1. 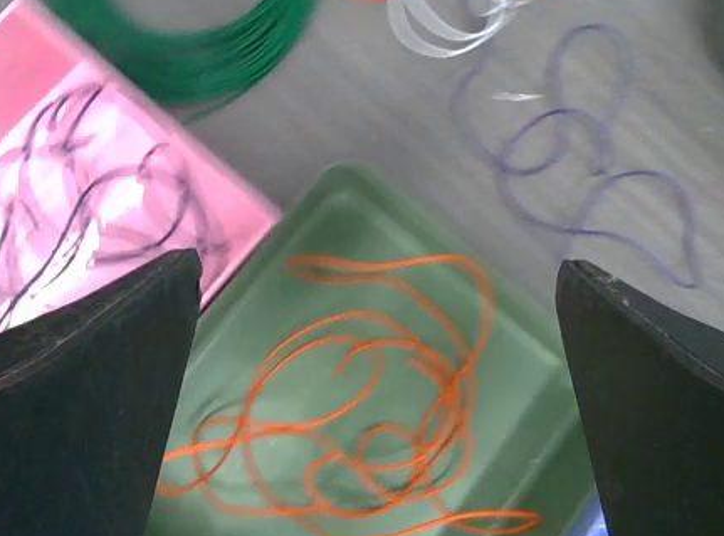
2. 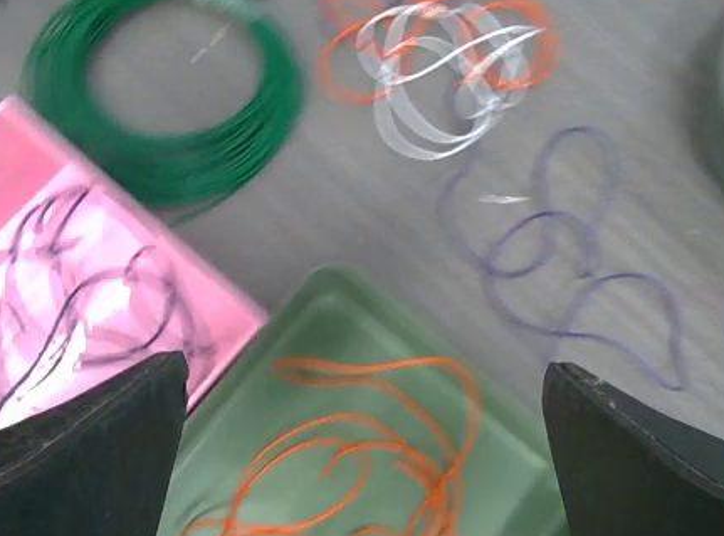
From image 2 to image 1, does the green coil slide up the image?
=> yes
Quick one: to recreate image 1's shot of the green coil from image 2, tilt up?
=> no
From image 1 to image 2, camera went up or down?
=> up
